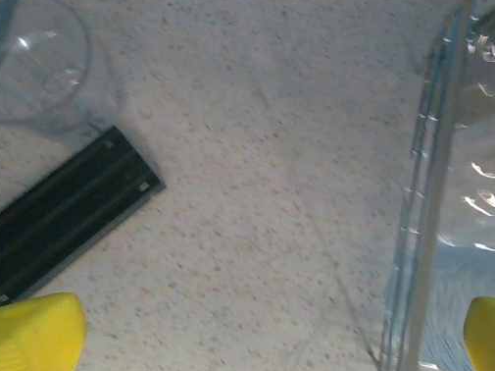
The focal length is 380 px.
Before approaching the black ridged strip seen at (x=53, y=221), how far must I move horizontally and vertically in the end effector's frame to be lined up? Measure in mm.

Shift 158 mm left and 80 mm down.

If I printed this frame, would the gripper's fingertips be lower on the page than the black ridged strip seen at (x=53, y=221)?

Yes.

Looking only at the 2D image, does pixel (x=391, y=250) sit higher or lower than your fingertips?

Pixel (x=391, y=250) is higher in the 2D image.

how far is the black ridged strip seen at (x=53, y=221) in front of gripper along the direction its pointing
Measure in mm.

158 mm from the fingertips.

